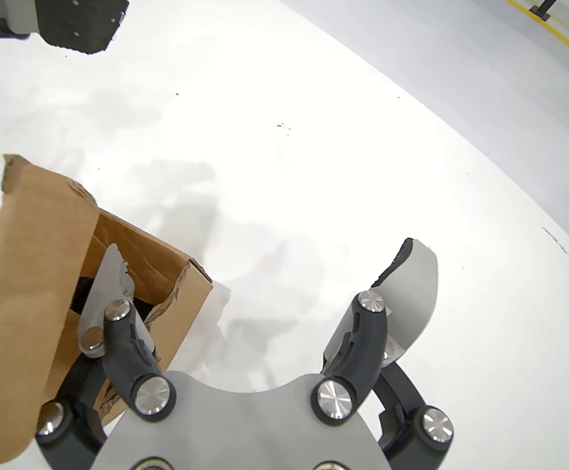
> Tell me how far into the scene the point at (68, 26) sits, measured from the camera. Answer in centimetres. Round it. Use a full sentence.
Relative to the camera, the point at (68, 26) sits at a depth of 9 centimetres.
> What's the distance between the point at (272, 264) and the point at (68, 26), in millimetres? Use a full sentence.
Taking depth into account, the point at (272, 264) and the point at (68, 26) are 182 millimetres apart.
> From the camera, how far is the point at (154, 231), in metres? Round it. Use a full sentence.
The distance from the camera to the point at (154, 231) is 0.19 metres.
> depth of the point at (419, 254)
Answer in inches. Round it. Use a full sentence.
From where the picture was taken, the point at (419, 254) is about 3 inches away.
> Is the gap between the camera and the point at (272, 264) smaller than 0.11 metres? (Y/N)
N.
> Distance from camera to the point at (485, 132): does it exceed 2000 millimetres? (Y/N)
N.
